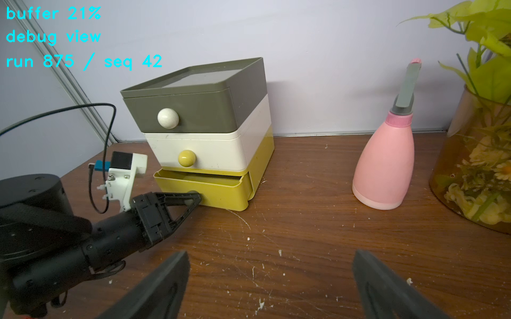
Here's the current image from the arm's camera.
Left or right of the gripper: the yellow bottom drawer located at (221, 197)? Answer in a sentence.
For alignment with the yellow bottom drawer located at (221, 197), the direction of travel is left.
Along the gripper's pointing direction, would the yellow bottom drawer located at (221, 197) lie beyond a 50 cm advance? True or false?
False
